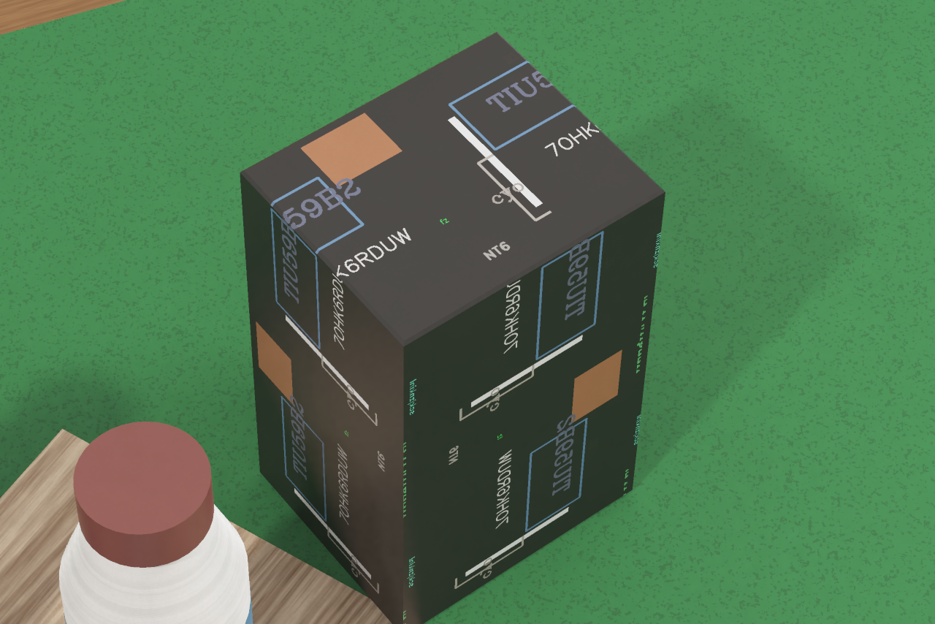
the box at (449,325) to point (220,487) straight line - 14.2 cm
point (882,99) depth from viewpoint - 86.6 cm
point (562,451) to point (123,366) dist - 13.8 cm
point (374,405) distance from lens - 68.1 cm
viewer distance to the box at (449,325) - 65.4 cm
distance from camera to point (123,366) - 79.8 cm
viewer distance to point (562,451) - 73.3 cm
